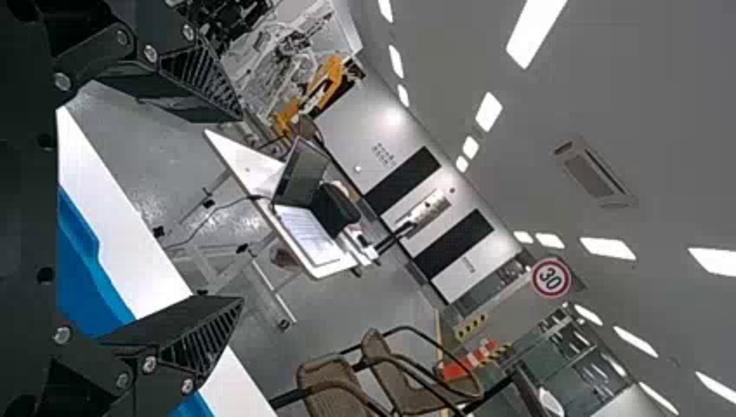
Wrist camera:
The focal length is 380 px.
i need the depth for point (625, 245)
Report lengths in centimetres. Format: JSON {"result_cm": 440.9}
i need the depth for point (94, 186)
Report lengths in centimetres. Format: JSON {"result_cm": 46.8}
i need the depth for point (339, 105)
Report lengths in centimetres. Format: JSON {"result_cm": 814.3}
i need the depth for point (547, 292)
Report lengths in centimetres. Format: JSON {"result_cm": 451.3}
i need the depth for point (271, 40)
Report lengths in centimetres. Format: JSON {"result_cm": 456.8}
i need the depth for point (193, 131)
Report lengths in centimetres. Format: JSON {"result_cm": 328.4}
